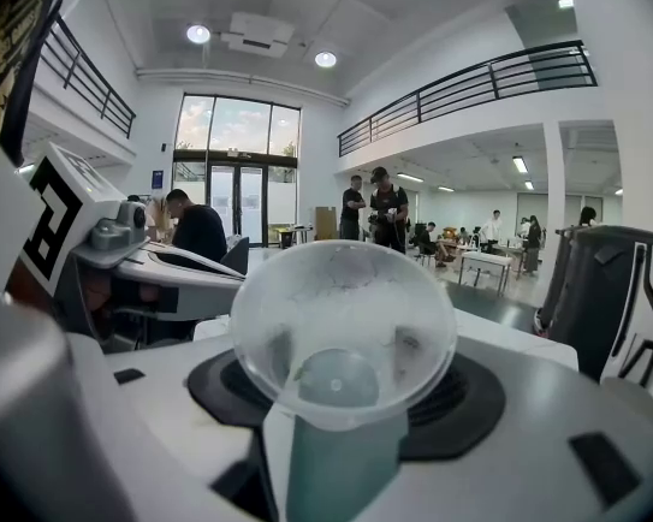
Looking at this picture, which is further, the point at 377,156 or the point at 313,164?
the point at 313,164

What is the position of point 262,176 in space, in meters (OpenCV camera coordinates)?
(-1.916, -2.451, 4.872)

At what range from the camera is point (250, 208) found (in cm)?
500.3

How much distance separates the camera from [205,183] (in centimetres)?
425.3

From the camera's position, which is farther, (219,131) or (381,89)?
(219,131)

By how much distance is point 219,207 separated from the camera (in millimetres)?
4618

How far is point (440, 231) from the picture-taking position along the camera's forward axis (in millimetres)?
6018

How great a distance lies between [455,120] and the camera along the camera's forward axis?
1.975 meters

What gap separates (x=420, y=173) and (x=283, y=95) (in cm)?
487.1

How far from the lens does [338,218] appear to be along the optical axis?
5.793 meters

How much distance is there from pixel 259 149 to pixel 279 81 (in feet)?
6.937

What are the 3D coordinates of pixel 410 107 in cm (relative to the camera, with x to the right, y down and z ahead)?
(171.1, -316.0, 274.2)

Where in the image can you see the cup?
(342, 319)

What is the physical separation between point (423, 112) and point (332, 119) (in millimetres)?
3461

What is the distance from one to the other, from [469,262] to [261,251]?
192.53 inches

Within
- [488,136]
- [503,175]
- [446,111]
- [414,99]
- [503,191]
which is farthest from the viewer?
[503,191]

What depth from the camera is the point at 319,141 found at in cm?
499.3

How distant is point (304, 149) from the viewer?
4.911 m
